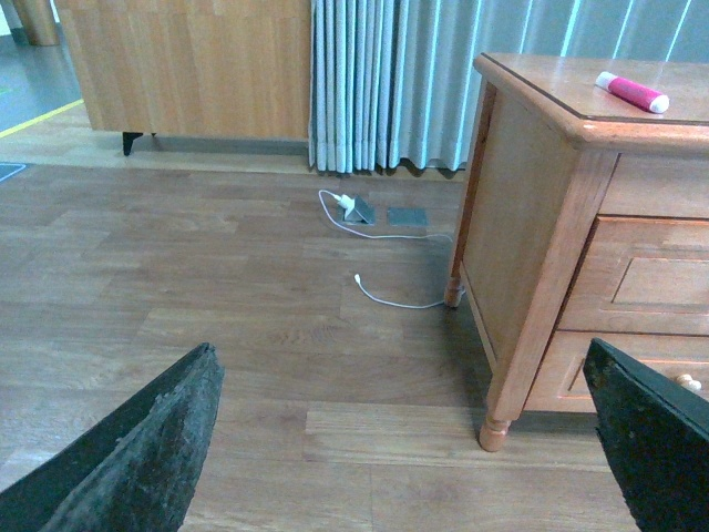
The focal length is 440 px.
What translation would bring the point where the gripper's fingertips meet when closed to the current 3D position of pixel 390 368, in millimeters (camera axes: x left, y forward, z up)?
(-61, 746, -164)

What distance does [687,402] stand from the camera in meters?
0.078

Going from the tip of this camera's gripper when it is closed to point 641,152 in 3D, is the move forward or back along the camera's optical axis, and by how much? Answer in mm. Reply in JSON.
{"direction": "forward", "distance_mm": 294}

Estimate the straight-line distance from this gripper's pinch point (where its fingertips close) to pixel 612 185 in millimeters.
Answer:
417

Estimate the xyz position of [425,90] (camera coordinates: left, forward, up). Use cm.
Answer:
(-25.7, 157.6, 64.9)

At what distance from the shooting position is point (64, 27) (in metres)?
1.505

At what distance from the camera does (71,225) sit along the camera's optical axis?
4.295 ft

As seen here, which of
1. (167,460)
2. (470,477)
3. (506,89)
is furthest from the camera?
(470,477)

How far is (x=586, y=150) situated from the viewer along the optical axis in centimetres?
40.1

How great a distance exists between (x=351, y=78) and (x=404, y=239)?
62.4 cm

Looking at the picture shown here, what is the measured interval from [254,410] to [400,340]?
0.325 metres

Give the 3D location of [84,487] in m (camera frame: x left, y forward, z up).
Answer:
(0.037, 0.061, -0.030)

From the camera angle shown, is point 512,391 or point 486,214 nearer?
point 512,391

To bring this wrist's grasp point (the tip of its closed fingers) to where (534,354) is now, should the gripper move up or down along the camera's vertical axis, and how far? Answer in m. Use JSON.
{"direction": "down", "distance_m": 0.082}

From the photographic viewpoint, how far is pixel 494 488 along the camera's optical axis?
2.106 feet

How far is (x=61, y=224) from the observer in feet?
4.313

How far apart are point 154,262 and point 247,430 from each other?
0.616 metres

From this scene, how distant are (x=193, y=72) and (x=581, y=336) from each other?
1.567 metres

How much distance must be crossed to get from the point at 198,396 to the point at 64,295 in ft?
3.704

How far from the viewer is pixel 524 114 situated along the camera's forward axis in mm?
548

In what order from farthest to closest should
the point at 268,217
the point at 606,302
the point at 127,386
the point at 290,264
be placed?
the point at 268,217
the point at 290,264
the point at 127,386
the point at 606,302

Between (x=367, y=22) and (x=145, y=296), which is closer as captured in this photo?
(x=145, y=296)

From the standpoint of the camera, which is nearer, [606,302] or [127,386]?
[606,302]

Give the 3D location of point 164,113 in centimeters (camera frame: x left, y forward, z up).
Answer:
(72.3, 167.5, 60.3)

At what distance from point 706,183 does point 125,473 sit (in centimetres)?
53.0

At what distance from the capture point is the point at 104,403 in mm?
759

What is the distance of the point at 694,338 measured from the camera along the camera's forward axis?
1.758 feet
